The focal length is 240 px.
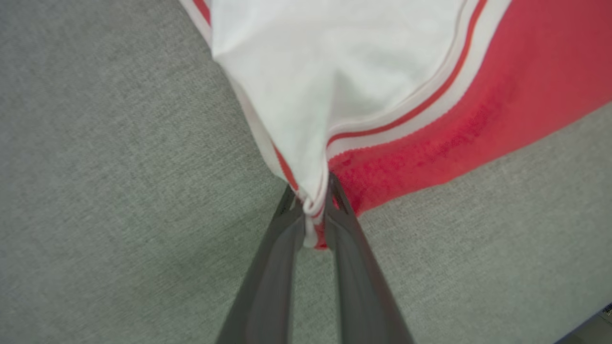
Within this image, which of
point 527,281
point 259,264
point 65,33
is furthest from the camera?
point 527,281

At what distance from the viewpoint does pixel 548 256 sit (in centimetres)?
11.3

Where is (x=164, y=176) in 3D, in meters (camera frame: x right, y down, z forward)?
(-0.060, 0.005, 0.099)

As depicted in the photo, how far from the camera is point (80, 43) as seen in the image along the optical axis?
0.090 metres

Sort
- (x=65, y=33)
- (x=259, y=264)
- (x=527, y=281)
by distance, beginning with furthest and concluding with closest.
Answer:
(x=527, y=281)
(x=65, y=33)
(x=259, y=264)

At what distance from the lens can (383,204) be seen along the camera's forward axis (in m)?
0.105

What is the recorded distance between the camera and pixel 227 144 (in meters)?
0.098

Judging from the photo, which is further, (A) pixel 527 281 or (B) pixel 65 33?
(A) pixel 527 281

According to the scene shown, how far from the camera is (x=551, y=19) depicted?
0.097 m

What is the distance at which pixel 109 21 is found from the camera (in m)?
0.090

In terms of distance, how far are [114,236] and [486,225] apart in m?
0.171

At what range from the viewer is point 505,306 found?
0.117m

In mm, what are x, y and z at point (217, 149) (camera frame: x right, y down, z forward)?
(-37, -7, 98)

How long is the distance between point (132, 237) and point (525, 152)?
0.182 metres

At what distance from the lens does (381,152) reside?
0.334 feet

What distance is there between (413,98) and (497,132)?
0.134 ft

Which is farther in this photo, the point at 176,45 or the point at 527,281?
the point at 527,281

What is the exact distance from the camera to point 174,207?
3.97 inches

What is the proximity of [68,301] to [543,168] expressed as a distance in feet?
0.773

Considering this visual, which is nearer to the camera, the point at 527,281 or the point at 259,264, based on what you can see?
the point at 259,264

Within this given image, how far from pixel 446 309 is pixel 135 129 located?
167 millimetres

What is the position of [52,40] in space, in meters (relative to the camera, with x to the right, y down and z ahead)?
(-0.104, -0.051, 0.090)

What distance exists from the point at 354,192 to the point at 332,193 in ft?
0.046
